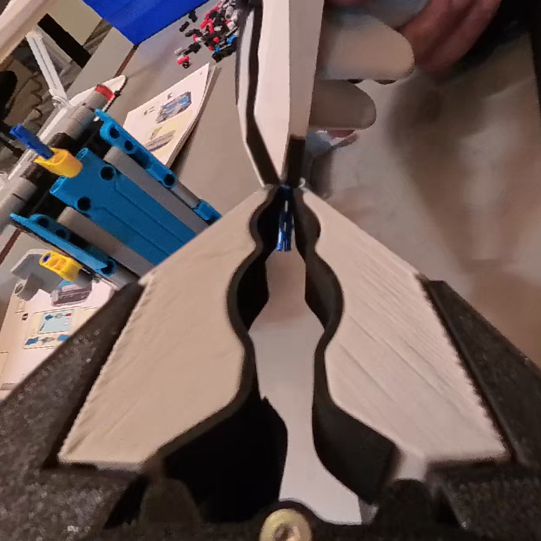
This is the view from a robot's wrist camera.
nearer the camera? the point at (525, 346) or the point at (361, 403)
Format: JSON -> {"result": "point at (361, 403)"}
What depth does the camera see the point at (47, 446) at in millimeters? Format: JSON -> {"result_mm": 68}
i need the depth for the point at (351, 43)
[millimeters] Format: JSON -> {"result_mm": 162}
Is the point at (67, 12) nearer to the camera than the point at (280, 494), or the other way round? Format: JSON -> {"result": "point at (280, 494)"}
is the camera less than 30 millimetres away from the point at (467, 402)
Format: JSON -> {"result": false}
